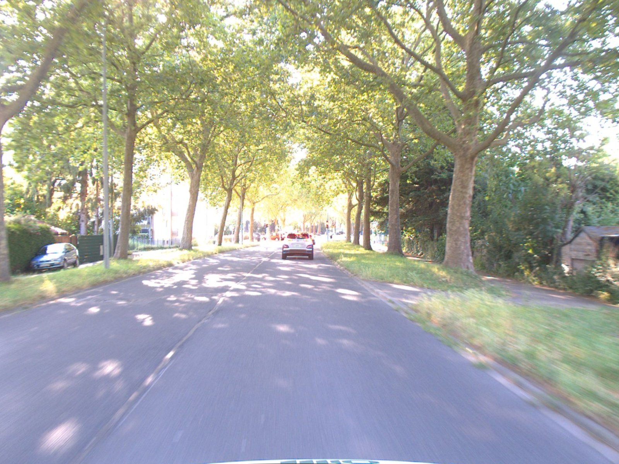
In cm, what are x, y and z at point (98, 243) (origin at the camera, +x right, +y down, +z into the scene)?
(-1514, 76, 4441)

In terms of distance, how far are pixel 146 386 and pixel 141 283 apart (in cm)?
1386

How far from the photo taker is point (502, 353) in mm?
7674

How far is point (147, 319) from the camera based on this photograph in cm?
1157

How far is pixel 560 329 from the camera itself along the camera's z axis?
8.72m

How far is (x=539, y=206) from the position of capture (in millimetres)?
28633

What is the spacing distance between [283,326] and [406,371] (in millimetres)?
3593

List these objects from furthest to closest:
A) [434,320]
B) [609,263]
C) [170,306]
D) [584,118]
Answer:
[584,118]
[609,263]
[170,306]
[434,320]

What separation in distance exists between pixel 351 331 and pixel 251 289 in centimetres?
779

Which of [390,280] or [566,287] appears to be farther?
[566,287]

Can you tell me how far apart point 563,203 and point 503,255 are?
553cm

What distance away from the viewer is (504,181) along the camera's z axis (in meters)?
34.1

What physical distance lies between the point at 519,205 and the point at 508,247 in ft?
15.2

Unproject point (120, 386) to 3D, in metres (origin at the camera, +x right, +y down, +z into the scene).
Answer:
(-1.94, 1.52, 6.40)

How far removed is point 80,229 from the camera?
49.6 meters

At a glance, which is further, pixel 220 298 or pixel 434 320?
pixel 220 298

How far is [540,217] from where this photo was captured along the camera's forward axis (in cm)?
2785

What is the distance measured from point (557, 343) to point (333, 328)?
3.64 meters

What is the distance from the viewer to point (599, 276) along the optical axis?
21918 mm

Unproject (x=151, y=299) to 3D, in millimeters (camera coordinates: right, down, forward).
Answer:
(-3806, 1554, 14957)

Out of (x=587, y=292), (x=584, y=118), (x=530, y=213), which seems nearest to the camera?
(x=587, y=292)

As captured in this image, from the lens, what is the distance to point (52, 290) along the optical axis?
48.2 ft

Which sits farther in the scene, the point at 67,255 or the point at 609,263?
the point at 67,255
